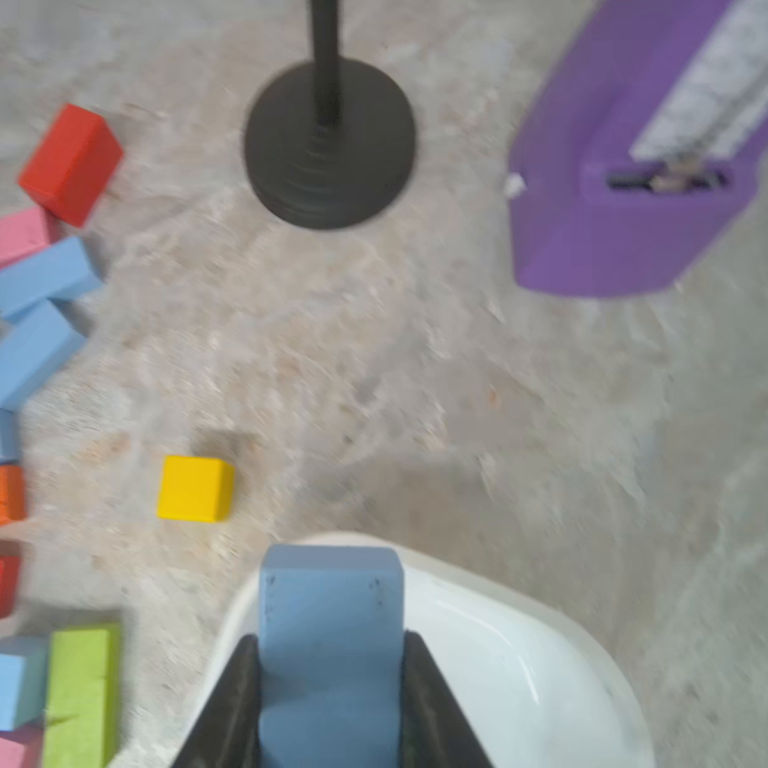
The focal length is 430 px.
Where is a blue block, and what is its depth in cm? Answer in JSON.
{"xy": [335, 702], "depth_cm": 8.0}
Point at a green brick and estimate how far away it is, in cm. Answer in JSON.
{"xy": [83, 676], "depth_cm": 22.0}
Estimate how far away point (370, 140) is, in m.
0.277
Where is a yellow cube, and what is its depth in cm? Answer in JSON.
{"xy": [198, 481], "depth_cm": 22.2}
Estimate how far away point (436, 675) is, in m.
0.077
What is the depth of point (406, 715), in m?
0.078
